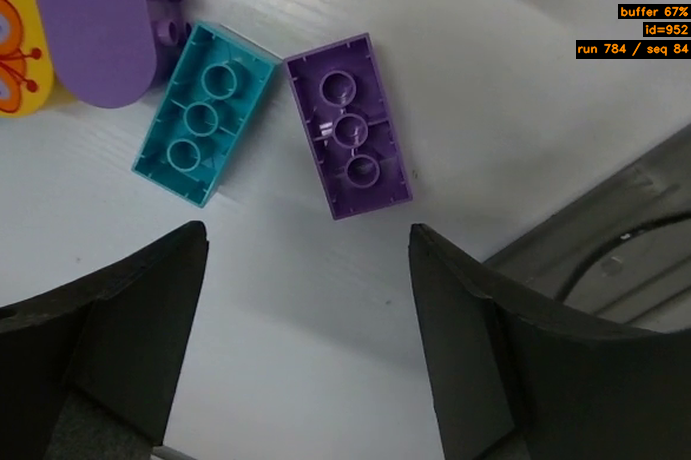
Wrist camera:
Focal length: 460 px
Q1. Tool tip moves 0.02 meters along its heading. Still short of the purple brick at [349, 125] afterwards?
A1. Yes

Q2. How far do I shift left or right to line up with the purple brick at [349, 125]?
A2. 0.015 meters to the right

